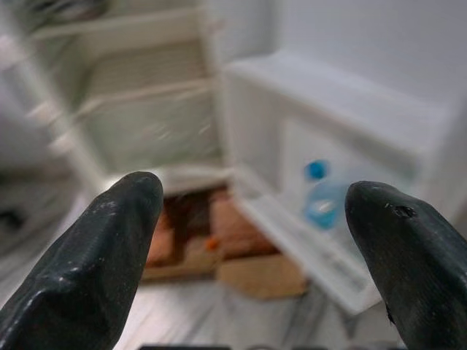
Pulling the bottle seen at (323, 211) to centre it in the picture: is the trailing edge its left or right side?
right
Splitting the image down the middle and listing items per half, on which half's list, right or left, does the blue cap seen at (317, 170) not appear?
left
